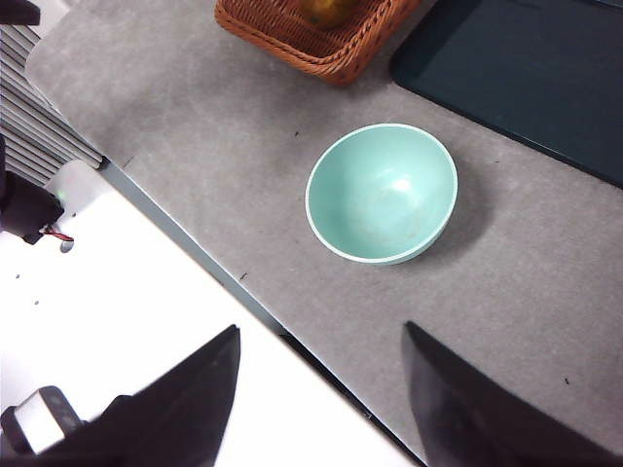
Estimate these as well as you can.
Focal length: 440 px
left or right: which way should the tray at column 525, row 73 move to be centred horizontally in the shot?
Left.

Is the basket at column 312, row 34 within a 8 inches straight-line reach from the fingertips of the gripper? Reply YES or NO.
NO.

